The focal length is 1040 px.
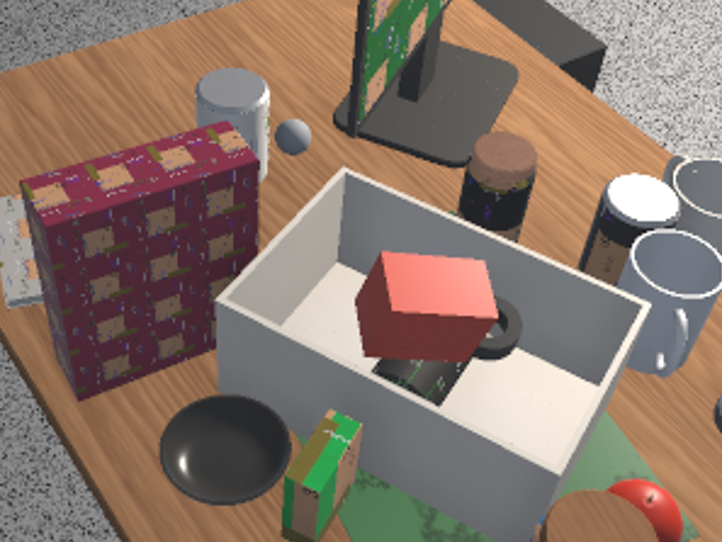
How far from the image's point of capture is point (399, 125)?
118.3 centimetres

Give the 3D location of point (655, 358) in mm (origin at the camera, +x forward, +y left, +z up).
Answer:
(948, -269, -80)

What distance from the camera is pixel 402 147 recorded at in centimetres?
115.9

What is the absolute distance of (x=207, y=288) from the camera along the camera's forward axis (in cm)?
88.3

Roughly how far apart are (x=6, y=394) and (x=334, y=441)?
100.7 cm

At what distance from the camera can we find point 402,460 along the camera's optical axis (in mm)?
831

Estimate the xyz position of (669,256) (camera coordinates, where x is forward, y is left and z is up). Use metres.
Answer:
(0.973, -0.289, 0.014)

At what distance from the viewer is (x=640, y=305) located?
0.864 meters

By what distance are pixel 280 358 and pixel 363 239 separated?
20.1 centimetres

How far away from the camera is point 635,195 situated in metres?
0.977

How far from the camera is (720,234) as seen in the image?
100.6 cm

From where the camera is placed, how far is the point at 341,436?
0.785 m

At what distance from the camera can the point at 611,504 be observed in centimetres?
71.8

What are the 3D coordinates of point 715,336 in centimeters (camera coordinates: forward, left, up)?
(101.1, -34.5, -6.4)
